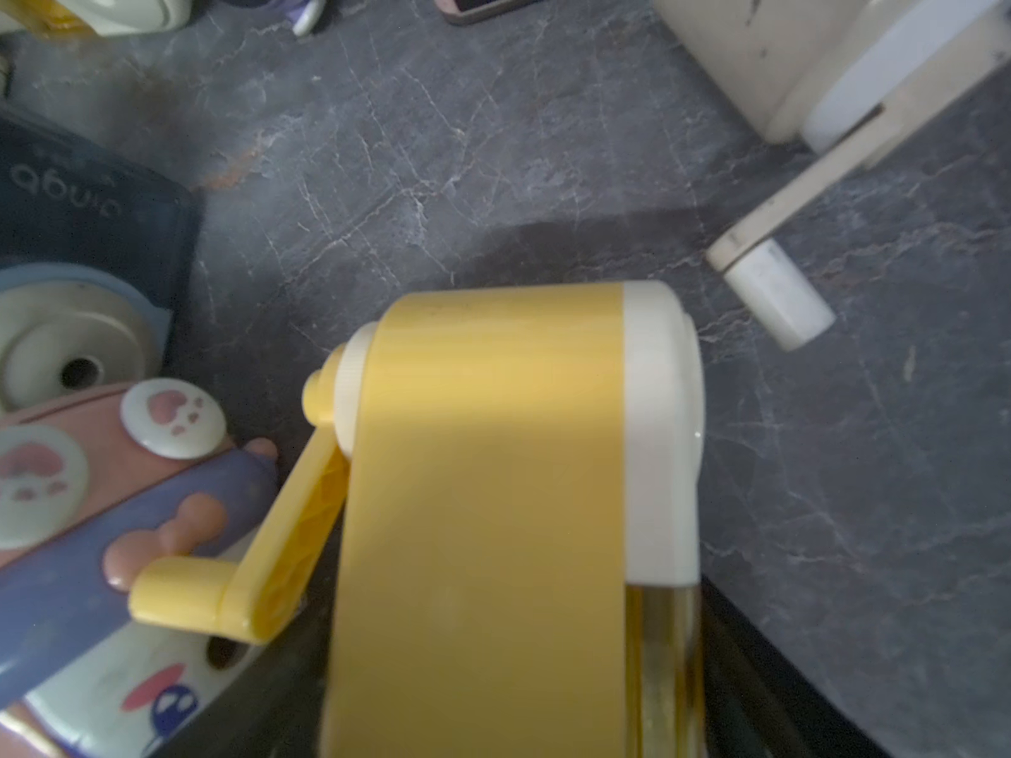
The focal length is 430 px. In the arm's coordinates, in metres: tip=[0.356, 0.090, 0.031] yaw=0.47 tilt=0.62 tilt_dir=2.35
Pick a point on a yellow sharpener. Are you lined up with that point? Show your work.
Yellow sharpener: pixel (490, 493)
Going straight down, the gripper lands at: (526, 612)
Error right in the picture ≈ 0.000 m
Error up in the picture ≈ 0.029 m
Picture right, in the arm's axes = (cos(yaw), sin(yaw)) = (cos(0.47), sin(0.47)) = (0.892, 0.453)
Picture up, in the arm's axes = (-sin(yaw), cos(yaw)) = (-0.453, 0.892)
Move = error right × picture right + error up × picture up = 0.000 × (0.892, 0.453) + 0.029 × (-0.453, 0.892) = (-0.013, 0.026) m
New position = tip + move = (0.356, 0.090) + (-0.013, 0.026) = (0.343, 0.116) m
Length of the move = √((-0.013)² + 0.026²) = 0.029 m
Lined up (within 0.02 m)? 0.029 ≥ 0.02, so no
